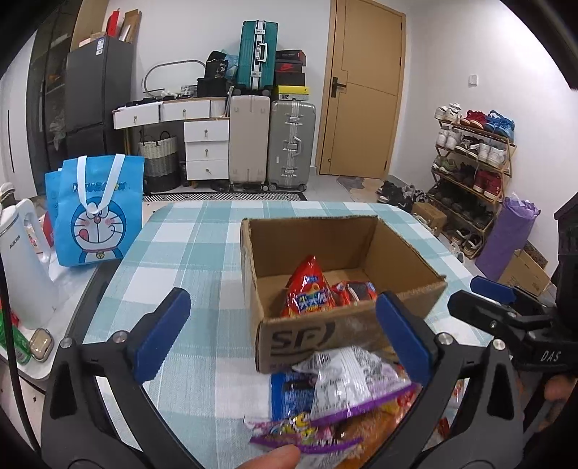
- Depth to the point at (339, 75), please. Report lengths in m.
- The point at (339, 75) sits about 2.521 metres away.
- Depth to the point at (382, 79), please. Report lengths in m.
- The point at (382, 79) sits about 2.585 metres away.
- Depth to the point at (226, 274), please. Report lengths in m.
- The point at (226, 274) sits about 0.404 metres away.
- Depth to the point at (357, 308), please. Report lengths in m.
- The point at (357, 308) sits about 0.186 metres away.
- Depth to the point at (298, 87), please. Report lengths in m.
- The point at (298, 87) sits about 2.106 metres away.
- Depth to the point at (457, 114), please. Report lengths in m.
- The point at (457, 114) sits about 1.452 metres away.
